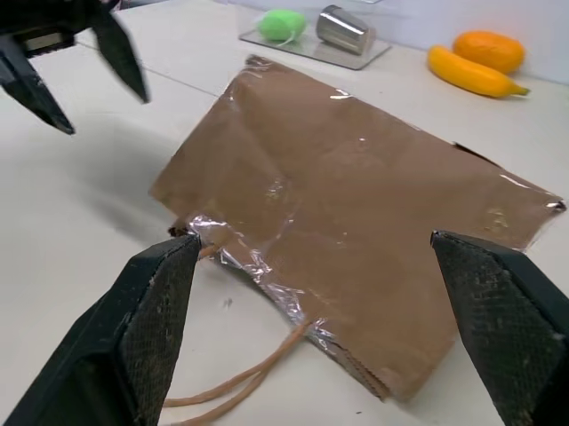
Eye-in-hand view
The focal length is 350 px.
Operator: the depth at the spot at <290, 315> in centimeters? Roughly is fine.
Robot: 21
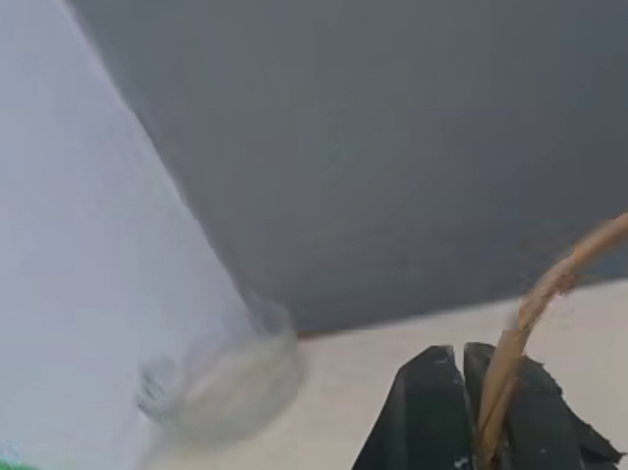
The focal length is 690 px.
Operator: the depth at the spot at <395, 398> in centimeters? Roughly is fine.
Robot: 8
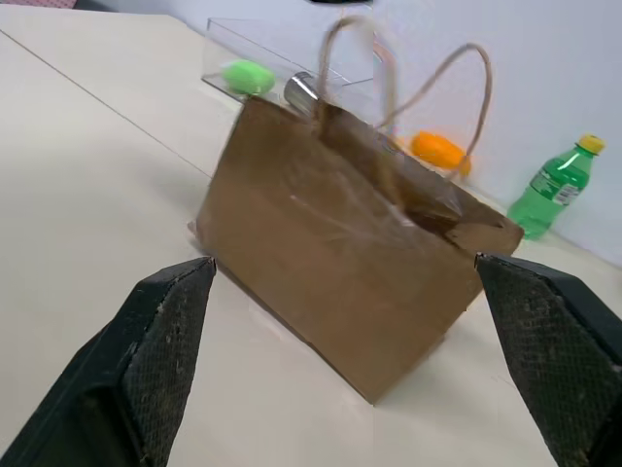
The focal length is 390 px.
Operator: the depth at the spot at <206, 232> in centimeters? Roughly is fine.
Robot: 32
